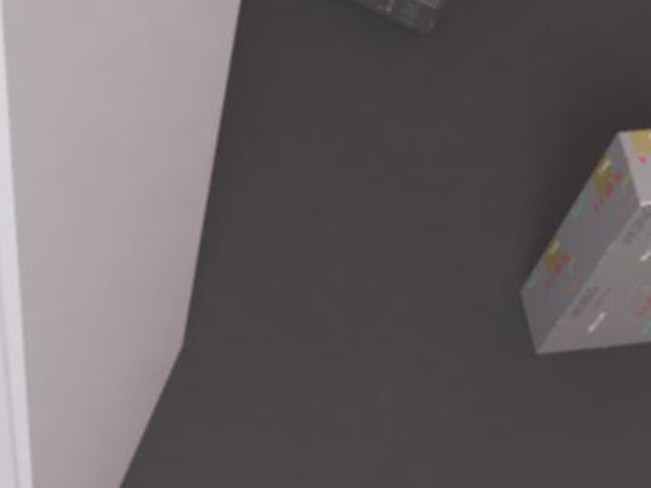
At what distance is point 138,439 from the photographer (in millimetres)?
808

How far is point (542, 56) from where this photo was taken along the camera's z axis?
37.94 inches

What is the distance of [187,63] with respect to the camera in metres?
0.496

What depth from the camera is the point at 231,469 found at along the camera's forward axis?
81.8cm

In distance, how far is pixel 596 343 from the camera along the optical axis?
2.866ft

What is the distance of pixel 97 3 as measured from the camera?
34.2 cm

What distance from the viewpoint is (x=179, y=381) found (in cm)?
83.5

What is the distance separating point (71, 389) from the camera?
20.52 inches

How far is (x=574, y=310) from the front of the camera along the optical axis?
82.1 centimetres
